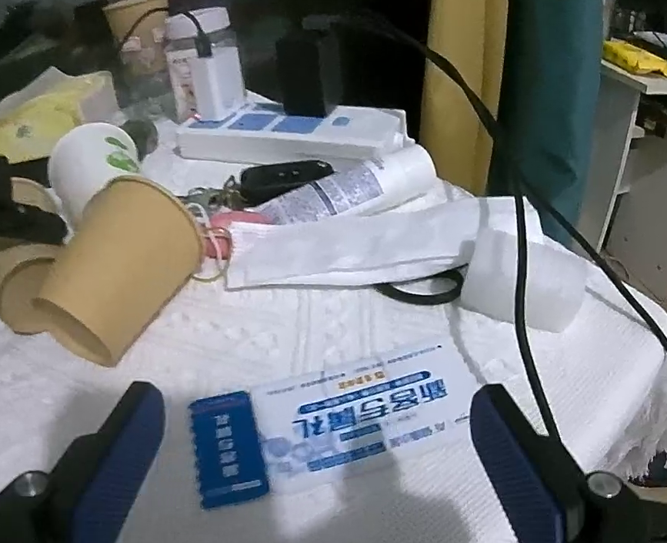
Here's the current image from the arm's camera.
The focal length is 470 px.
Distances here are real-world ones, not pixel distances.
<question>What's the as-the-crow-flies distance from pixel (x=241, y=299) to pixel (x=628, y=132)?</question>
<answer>Somewhere around 0.810m.</answer>
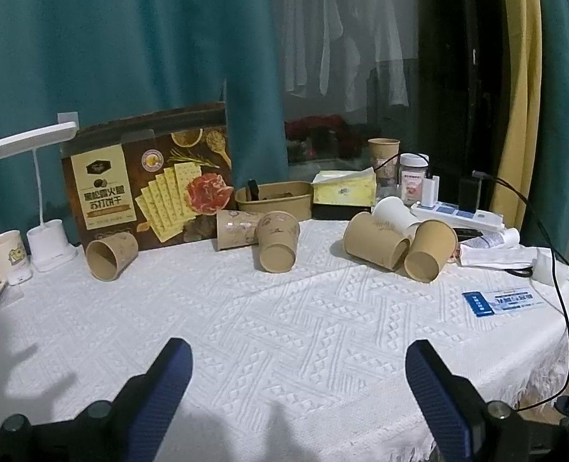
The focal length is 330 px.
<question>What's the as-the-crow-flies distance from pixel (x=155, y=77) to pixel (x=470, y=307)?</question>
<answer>Somewhere around 0.720m.</answer>
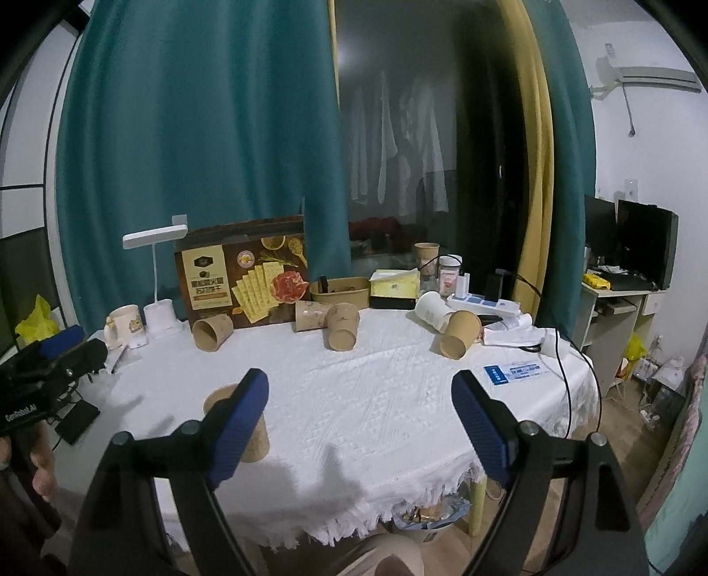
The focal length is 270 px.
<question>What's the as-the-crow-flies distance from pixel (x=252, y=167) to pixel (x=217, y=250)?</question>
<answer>Somewhere around 0.258m.</answer>
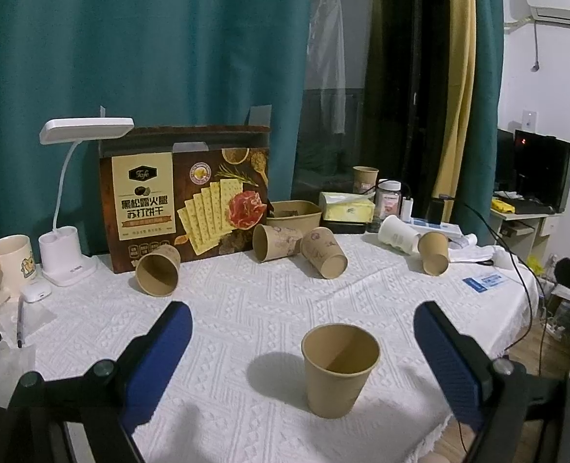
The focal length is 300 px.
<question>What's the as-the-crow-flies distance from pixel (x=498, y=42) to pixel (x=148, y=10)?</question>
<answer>Somewhere around 1.700m.</answer>
